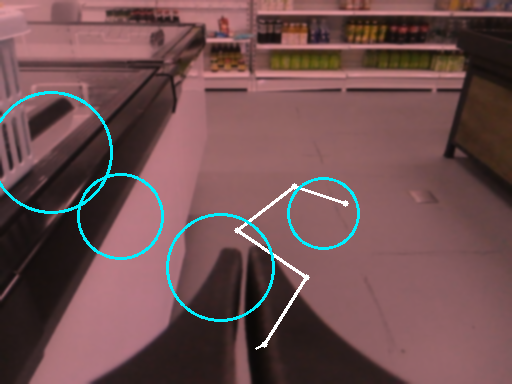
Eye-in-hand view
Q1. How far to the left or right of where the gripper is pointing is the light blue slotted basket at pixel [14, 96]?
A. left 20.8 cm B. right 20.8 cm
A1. A

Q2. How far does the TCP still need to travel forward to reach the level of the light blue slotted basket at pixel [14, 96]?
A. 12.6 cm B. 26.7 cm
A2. B

